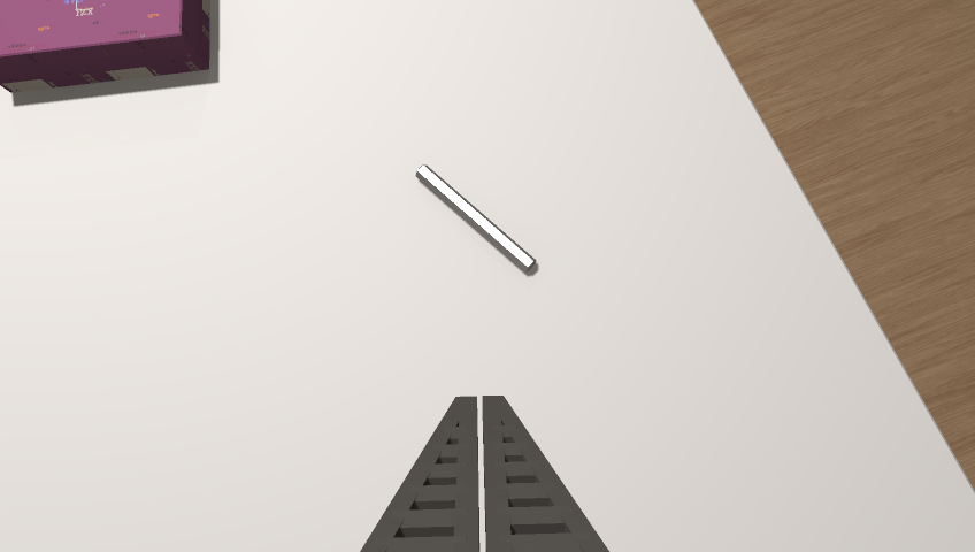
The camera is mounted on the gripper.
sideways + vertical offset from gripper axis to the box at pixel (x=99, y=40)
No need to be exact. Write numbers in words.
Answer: left one hundred ninety-six millimetres / up sixty-one millimetres
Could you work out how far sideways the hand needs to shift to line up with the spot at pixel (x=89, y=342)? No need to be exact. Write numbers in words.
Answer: left one hundred ninety-eight millimetres
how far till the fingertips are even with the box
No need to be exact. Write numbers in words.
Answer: two hundred fifty-two millimetres
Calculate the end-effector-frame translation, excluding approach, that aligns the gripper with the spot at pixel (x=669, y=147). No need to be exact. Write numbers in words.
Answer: right one hundred four millimetres / up eight millimetres
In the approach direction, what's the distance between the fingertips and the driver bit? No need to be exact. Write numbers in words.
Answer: two hundred five millimetres
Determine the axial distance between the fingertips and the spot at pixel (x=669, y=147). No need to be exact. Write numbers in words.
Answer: two hundred twenty-nine millimetres
